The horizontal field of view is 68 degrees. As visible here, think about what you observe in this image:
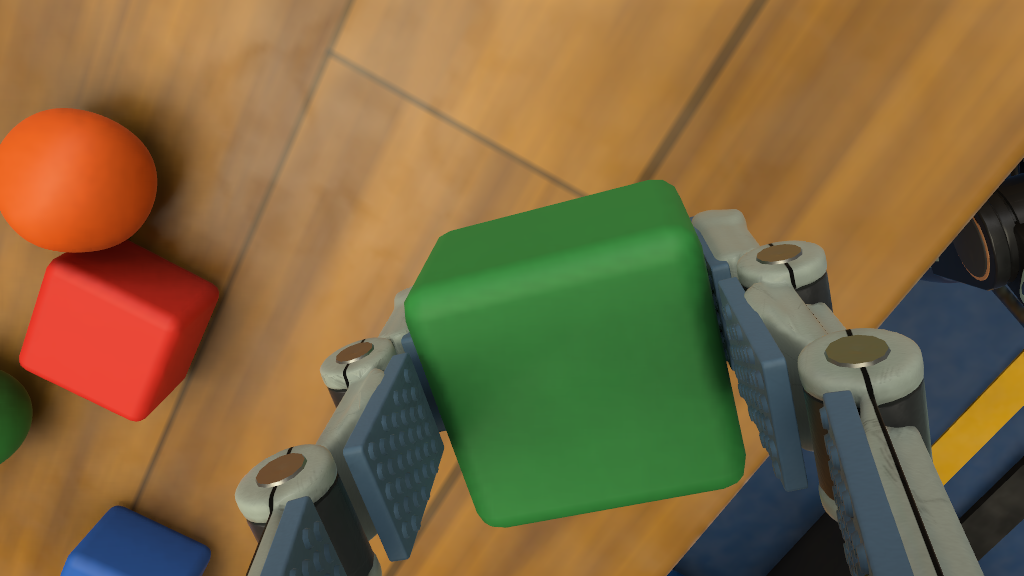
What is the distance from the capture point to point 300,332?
0.36 m

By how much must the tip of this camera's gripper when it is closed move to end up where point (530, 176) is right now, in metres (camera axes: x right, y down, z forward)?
(-0.006, -0.057, 0.153)

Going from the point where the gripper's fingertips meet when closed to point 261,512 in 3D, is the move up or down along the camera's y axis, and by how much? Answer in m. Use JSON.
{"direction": "down", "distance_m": 0.025}

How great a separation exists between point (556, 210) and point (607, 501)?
6.4cm

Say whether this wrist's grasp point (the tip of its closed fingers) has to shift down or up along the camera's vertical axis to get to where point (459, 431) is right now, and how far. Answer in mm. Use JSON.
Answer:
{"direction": "down", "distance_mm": 21}

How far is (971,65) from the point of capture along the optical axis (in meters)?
0.29

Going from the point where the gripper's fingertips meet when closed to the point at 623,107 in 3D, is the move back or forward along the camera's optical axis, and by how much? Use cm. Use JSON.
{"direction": "forward", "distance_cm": 13.8}

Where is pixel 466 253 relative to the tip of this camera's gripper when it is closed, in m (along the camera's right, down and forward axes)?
(-0.023, -0.016, -0.010)

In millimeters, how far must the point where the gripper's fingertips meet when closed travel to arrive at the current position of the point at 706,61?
174

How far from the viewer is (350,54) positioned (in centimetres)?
30.9

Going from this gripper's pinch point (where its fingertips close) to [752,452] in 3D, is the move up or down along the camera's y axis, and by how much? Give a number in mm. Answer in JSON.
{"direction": "down", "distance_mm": 70}

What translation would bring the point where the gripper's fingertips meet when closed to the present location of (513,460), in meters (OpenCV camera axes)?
(-0.013, 0.027, -0.012)

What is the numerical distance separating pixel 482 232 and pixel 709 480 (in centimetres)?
7.2

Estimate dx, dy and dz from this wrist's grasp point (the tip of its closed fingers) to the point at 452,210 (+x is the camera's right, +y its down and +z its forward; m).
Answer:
(-0.040, -0.043, 0.161)

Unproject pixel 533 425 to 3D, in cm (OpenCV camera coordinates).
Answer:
(0.4, 2.8, 15.3)

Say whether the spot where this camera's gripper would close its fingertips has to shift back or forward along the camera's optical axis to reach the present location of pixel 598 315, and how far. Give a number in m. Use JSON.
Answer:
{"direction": "back", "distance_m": 0.027}

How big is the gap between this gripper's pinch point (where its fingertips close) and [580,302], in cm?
2.8

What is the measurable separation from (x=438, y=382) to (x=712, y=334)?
55mm

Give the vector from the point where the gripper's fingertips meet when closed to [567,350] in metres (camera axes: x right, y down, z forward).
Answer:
(-0.003, 0.003, -0.023)

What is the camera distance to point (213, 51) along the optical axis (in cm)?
31.3
